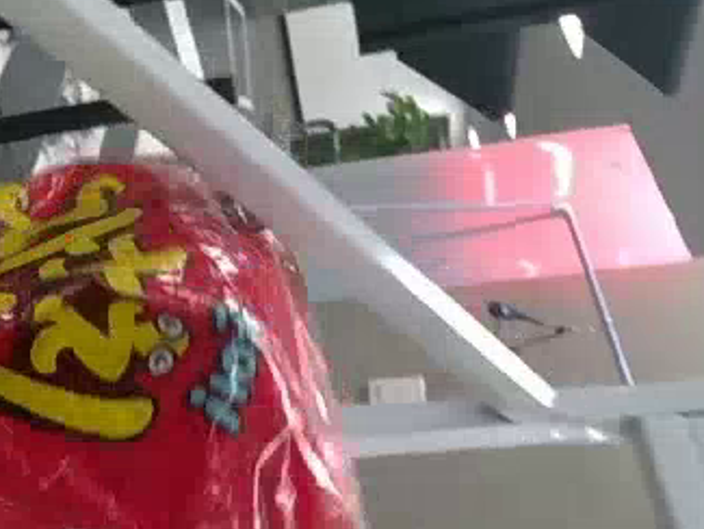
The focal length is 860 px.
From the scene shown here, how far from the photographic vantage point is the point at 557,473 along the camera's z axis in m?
1.597

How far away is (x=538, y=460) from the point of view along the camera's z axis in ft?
5.292

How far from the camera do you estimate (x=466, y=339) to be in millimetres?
286

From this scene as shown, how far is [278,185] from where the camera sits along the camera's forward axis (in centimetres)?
23.7

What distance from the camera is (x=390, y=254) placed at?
0.897 ft

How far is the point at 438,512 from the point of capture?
1.593 m
